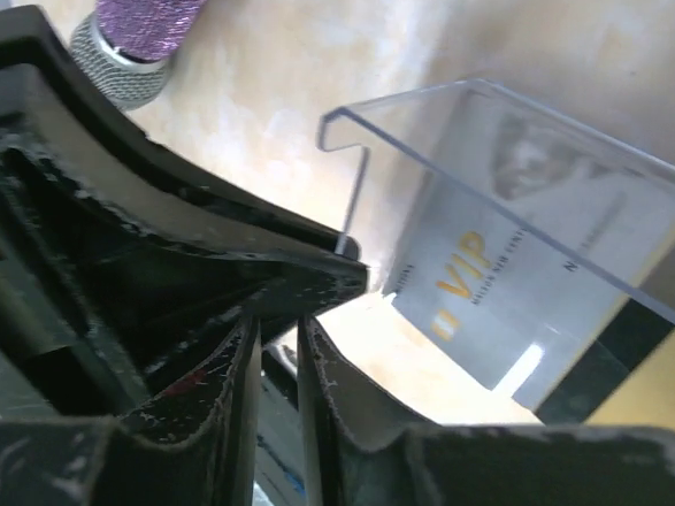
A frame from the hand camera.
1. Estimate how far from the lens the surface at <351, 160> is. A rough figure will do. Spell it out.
Twenty centimetres.
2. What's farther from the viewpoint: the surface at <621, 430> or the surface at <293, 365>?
The surface at <293, 365>.
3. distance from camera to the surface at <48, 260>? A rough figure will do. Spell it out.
Nine centimetres.
